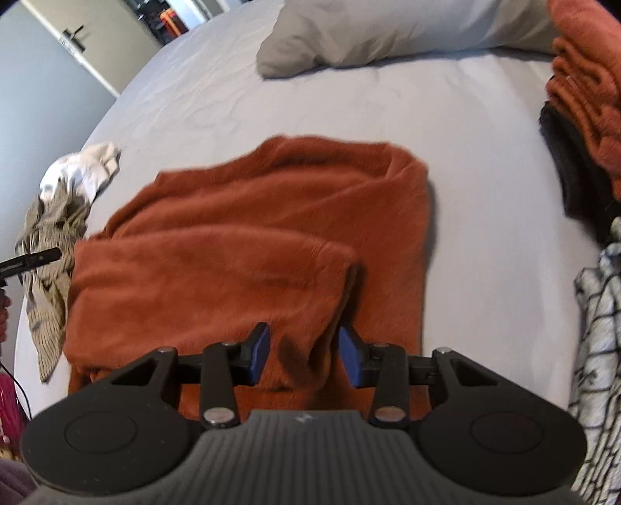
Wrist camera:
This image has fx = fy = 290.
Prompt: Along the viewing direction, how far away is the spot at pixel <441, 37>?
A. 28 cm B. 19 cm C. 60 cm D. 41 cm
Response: A

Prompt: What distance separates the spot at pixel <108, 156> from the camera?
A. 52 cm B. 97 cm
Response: A

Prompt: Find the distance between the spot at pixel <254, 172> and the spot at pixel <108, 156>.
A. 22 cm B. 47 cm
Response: B

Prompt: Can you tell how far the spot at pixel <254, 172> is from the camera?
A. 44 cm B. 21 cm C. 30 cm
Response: C

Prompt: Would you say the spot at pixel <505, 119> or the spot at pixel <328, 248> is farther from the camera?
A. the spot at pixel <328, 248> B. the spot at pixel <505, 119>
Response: B

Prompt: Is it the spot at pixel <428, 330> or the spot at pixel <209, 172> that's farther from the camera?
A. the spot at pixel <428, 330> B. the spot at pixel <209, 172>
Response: B

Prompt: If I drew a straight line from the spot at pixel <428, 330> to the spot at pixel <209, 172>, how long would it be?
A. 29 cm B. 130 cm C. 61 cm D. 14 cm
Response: A

